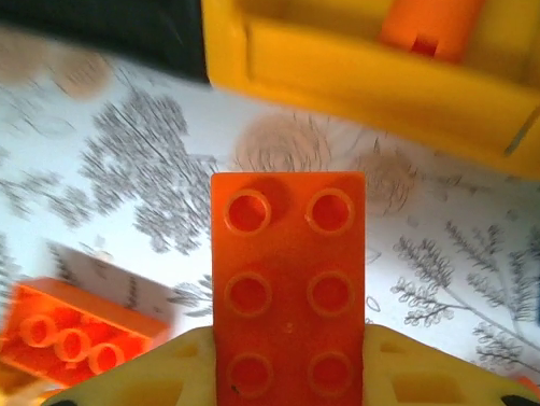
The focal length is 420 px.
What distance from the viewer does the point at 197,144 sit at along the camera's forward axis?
0.610ft

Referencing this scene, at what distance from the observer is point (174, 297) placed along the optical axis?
0.185 metres

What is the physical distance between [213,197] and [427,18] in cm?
10.1

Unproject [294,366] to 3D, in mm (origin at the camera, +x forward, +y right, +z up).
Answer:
(84, 5, -32)

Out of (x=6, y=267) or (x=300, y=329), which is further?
(x=6, y=267)

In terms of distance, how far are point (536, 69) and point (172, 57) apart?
0.132m

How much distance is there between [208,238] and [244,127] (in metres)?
0.051

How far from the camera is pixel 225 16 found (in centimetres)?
13.0

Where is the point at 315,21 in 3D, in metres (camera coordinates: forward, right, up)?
(0.173, 0.019, 0.076)

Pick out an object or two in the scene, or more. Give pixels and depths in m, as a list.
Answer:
- table [96,169]: 0.195 m
- yellow bin [385,78]: 0.129 m

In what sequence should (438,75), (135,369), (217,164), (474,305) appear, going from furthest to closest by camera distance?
(217,164) → (474,305) → (438,75) → (135,369)

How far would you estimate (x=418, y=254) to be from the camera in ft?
0.546

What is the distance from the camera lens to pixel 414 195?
168 mm

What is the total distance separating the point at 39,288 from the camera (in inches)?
6.89

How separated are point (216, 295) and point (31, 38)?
187mm

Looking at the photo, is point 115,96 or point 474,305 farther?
point 115,96

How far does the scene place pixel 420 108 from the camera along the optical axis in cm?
13.1

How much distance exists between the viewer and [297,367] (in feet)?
0.276
